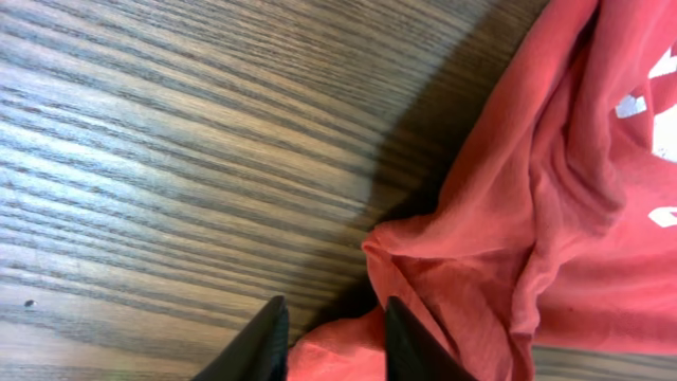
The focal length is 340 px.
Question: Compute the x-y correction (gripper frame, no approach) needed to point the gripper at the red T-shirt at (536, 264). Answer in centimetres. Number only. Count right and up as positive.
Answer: [+9, -2]

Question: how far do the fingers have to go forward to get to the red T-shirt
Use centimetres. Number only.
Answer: 5

